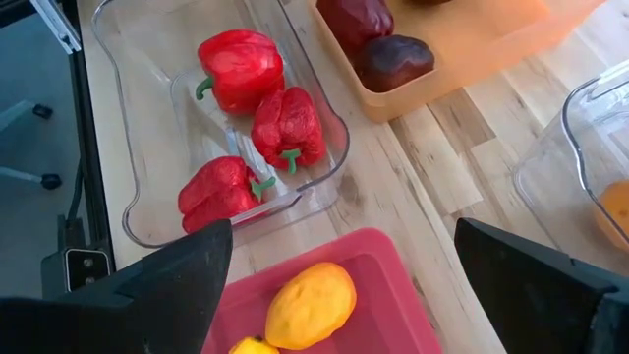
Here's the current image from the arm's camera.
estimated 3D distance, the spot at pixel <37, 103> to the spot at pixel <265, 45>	185 cm
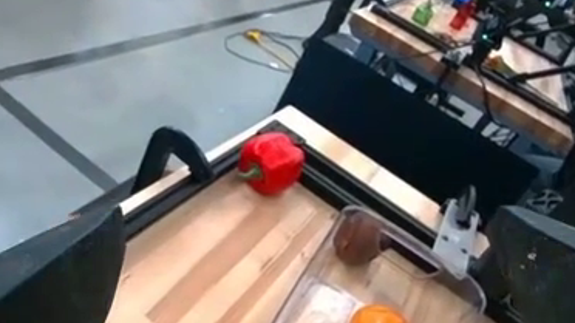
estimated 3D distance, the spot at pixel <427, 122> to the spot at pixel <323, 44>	45 cm
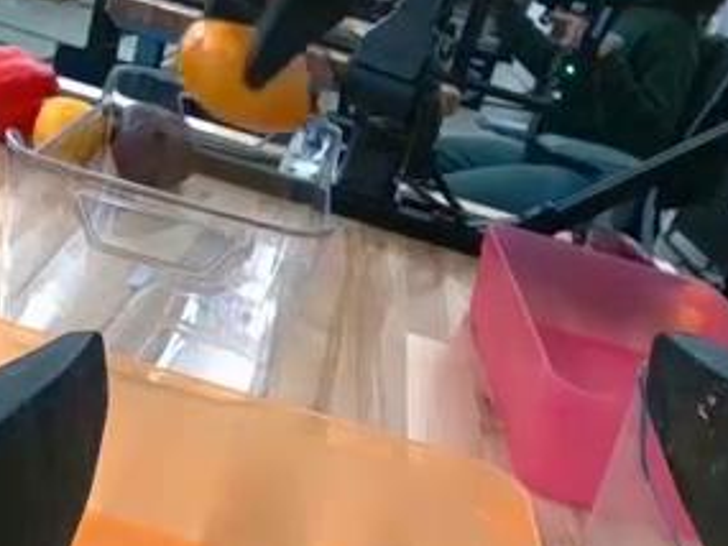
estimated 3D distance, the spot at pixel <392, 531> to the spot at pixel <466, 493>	4 cm
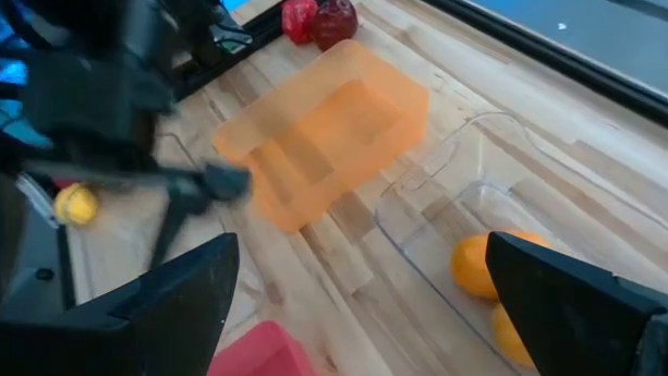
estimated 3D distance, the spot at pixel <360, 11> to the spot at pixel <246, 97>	27 cm
